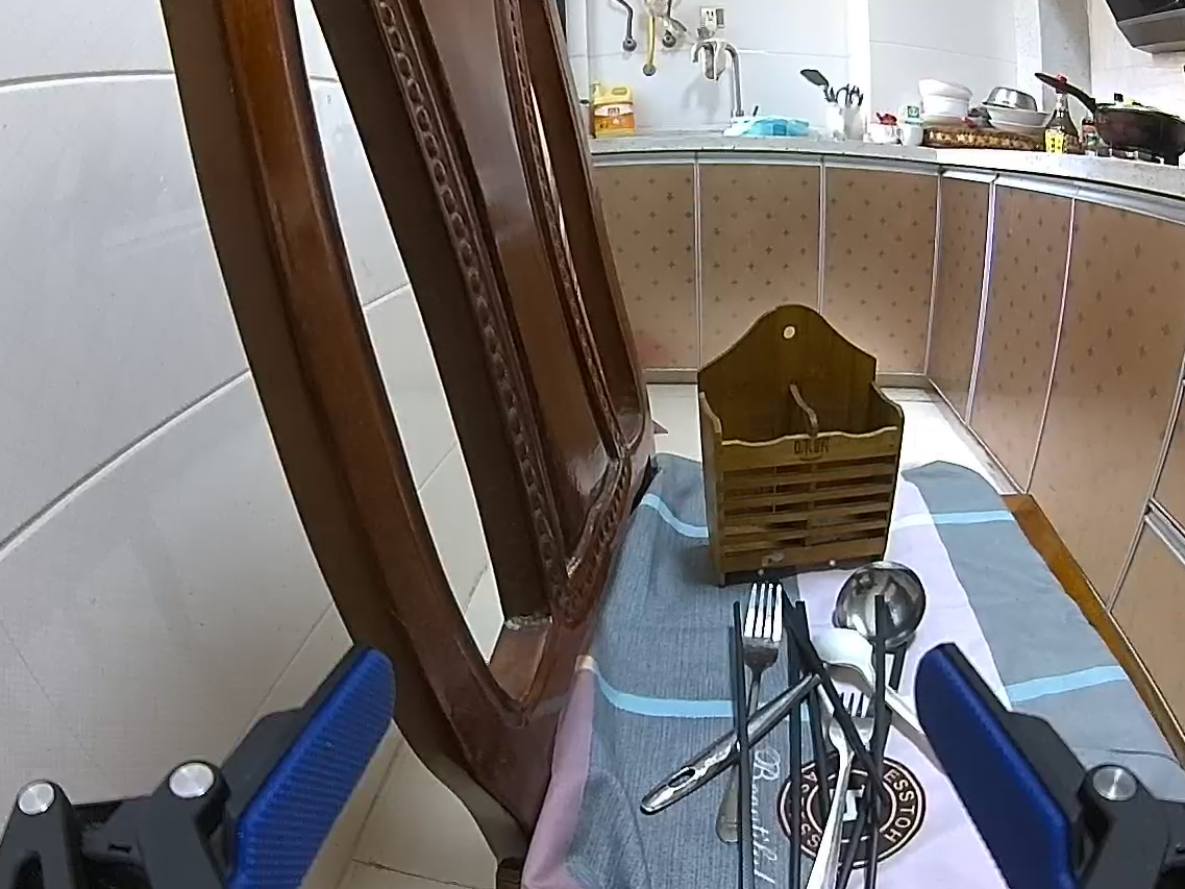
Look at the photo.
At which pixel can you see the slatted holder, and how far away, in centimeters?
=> (798, 492), 42.6cm
